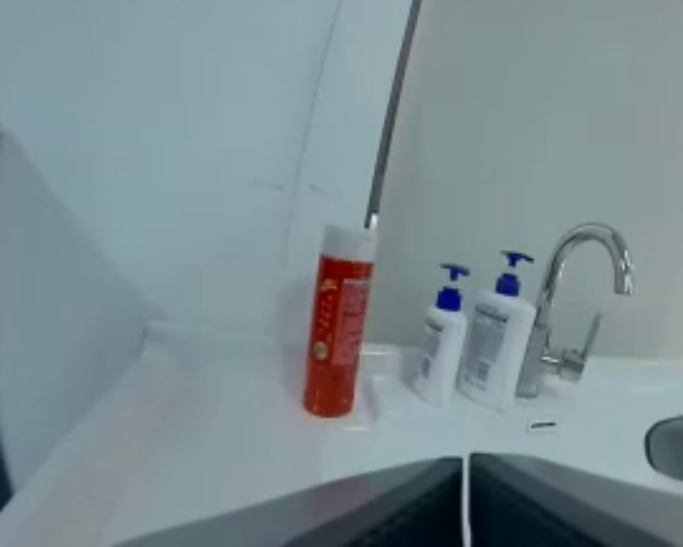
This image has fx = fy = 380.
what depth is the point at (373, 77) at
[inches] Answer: 18.6 in.
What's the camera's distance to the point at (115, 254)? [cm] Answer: 48.9 cm.
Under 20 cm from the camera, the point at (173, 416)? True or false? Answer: False.
